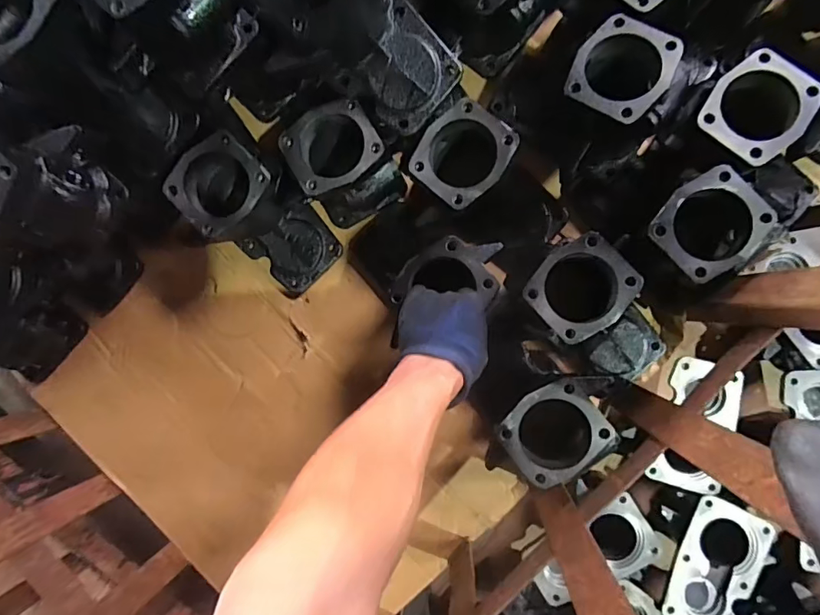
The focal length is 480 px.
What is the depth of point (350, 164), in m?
0.53
